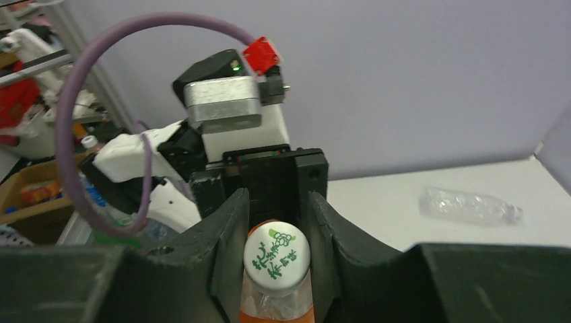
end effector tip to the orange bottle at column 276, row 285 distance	5 centimeters.
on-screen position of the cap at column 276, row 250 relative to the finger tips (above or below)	Below.
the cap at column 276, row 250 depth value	12 centimeters.
